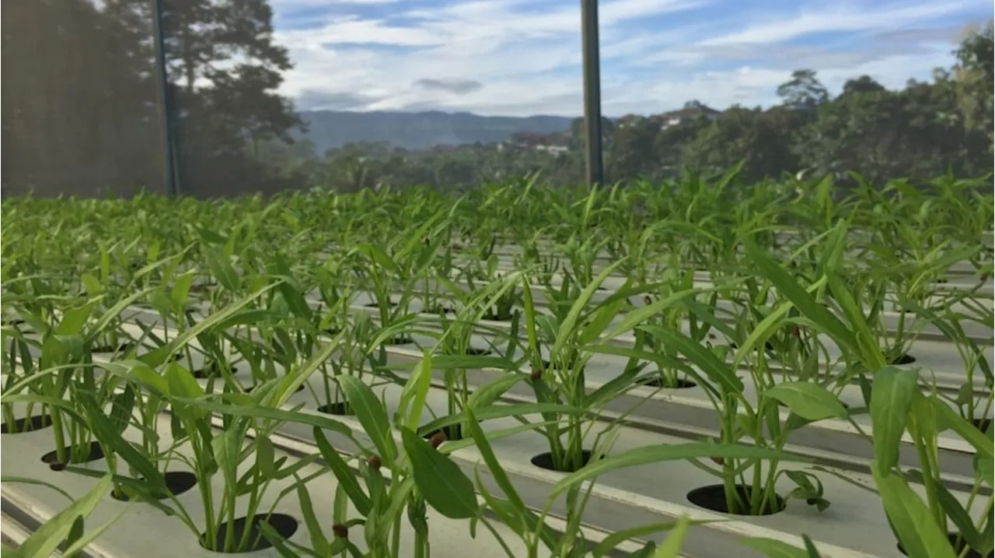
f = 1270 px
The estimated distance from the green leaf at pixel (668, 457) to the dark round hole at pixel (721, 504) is 11.2 centimetres.
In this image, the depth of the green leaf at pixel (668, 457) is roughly 56.3 centimetres.
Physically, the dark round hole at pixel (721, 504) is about 5.1 centimetres in length.
